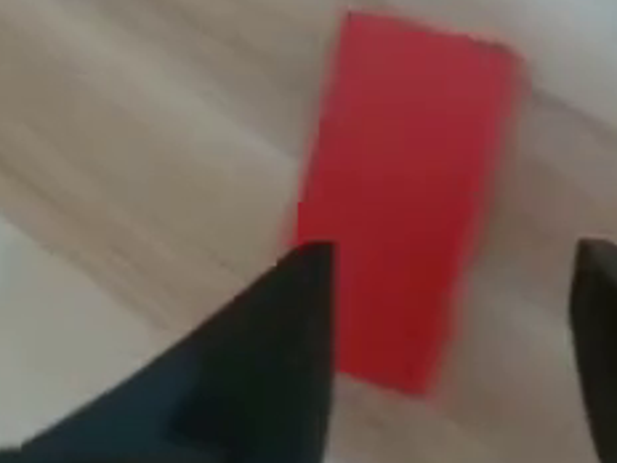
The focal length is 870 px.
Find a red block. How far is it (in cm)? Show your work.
Position in the image: (408, 192)
Edges: (349, 377), (435, 31)
Size in the image = √((435 - 349)² + (377 - 31)²) = 357 px
Actual size ≈ 6.0 cm
Depth = focal length × actual size / size in the image = 870 × 6.0 / 357 = 14.6 cm
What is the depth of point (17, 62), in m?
0.179
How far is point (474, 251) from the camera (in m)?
0.155
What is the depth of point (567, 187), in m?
0.151
